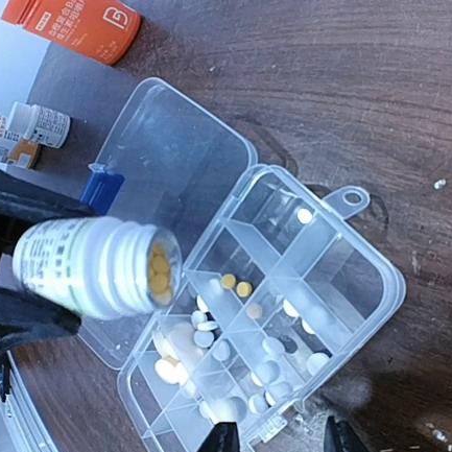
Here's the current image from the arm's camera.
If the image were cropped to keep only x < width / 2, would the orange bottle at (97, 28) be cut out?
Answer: No.
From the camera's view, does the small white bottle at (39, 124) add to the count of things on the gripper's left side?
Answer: Yes.
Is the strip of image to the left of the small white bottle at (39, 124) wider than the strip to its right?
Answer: No.
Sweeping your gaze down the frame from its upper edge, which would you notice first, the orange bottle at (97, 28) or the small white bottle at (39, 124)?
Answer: The orange bottle.
